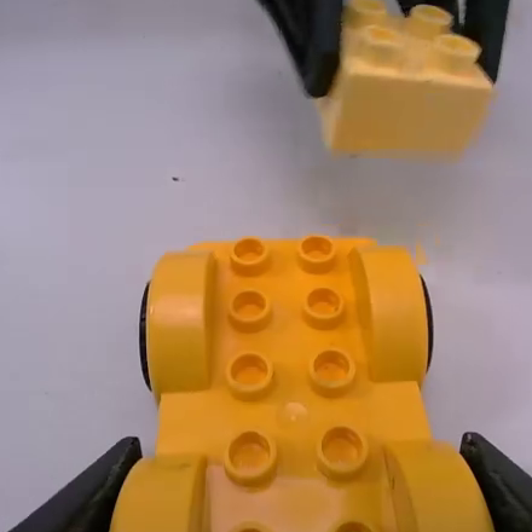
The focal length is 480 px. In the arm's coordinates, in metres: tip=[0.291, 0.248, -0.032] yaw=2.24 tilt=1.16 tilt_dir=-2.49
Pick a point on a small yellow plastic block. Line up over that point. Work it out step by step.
Small yellow plastic block: pixel (411, 91)
Where the gripper would land: (304, 463)
Error right in the image ≈ 0.021 m
Error up in the image ≈ 0.059 m
Image right, in the arm's axes = (cos(yaw), sin(yaw)) = (cos(2.24), sin(2.24)) = (-0.620, 0.784)
Image up, in the arm's axes = (-sin(yaw), cos(yaw)) = (-0.784, -0.620)
Move = error right * image right + error up * image up = 0.021 * (-0.620, 0.784) + 0.059 * (-0.784, -0.620) = (-0.059, -0.020) m
Target = tip + move = (0.291, 0.248) + (-0.059, -0.020) = (0.232, 0.228) m
Distance to move = sqrt((-0.059)^2 + (-0.020)^2) = 0.062 m
Lined up already (within 0.02 m)? 0.062 >= 0.02, so no
